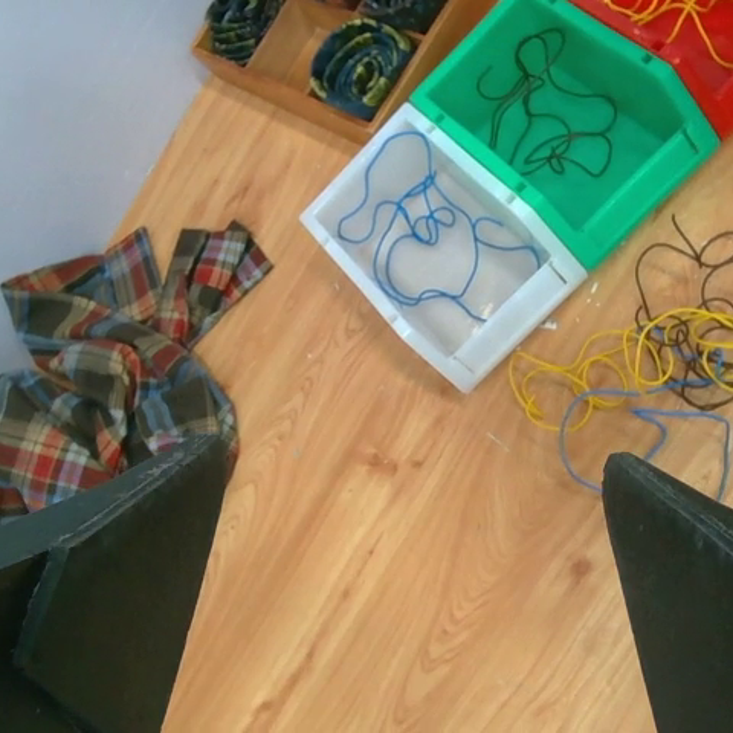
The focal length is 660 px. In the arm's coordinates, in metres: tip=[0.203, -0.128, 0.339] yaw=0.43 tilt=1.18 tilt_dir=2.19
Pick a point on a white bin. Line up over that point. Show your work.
White bin: at (405, 225)
Spot straight below the gripper: (625, 522)
Gap right in the picture ~ -0.159 m
Gap up in the picture ~ 0.241 m
Picture right, in the arm's axes = (cos(yaw), sin(yaw)) = (cos(0.43), sin(0.43)) = (0.909, 0.417)
Picture up, in the arm's axes = (-sin(yaw), cos(yaw)) = (-0.417, 0.909)
Move = gap right * picture right + gap up * picture up = -0.159 * (0.909, 0.417) + 0.241 * (-0.417, 0.909) = (-0.245, 0.153) m
Target = tip + move = (0.203, -0.128) + (-0.245, 0.153) = (-0.042, 0.025) m
Distance to move = sqrt((-0.245)**2 + 0.153**2) = 0.289 m
Already lined up (within 0.02 m)? 0.289 >= 0.02, so no
